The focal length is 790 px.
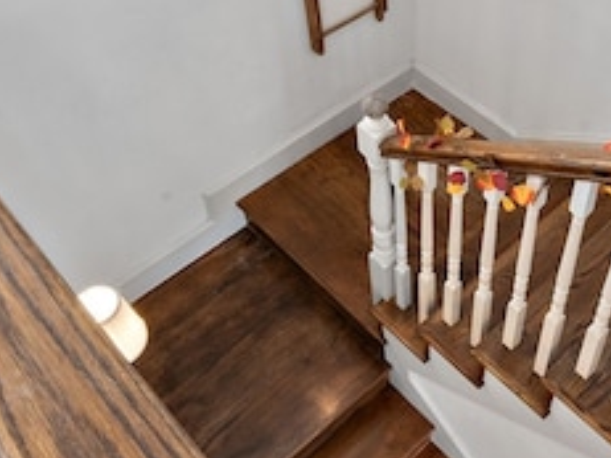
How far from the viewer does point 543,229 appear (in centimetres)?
280

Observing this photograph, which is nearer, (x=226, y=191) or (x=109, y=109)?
(x=109, y=109)

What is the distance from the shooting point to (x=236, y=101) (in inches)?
141

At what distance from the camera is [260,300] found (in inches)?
146

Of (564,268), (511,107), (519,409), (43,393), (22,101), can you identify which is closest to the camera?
(43,393)

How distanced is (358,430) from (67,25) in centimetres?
191

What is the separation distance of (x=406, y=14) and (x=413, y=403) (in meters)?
1.95

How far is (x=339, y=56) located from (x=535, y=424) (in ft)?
7.01

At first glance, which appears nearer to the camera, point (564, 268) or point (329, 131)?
point (564, 268)

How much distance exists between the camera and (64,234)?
3362 millimetres

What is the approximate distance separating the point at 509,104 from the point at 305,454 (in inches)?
72.4

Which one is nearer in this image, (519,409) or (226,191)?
(519,409)

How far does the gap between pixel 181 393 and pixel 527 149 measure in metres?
2.20

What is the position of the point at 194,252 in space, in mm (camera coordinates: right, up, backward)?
(-489, -96, -3872)

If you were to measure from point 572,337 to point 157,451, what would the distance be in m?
1.76

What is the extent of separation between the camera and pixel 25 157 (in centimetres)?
303

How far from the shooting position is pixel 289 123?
154 inches

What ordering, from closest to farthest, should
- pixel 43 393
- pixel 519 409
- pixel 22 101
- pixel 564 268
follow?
pixel 43 393, pixel 564 268, pixel 519 409, pixel 22 101

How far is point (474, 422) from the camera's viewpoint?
9.60 feet

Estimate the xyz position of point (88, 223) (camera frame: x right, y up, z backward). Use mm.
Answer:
(-844, 38, -3412)

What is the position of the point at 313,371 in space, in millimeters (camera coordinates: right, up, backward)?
(55, -579, -3414)

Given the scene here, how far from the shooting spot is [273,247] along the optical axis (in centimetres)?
387

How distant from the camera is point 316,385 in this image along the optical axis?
11.1 feet
